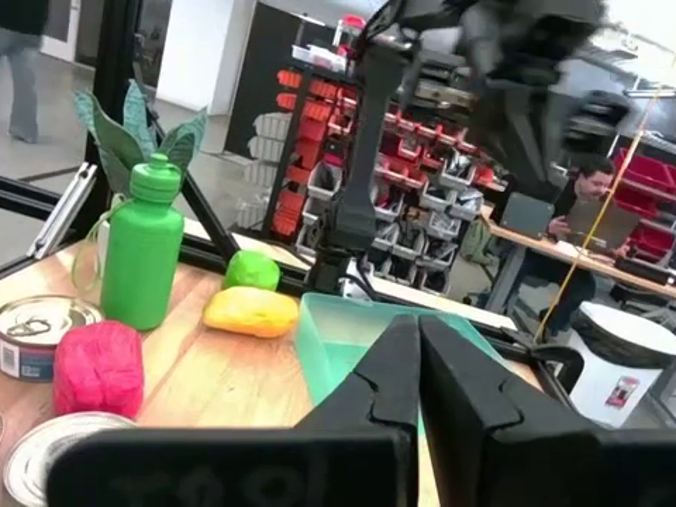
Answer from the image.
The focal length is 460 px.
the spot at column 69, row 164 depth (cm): 337
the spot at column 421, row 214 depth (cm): 233
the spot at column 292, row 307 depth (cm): 59
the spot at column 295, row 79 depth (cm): 270
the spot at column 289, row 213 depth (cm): 282
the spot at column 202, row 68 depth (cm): 507
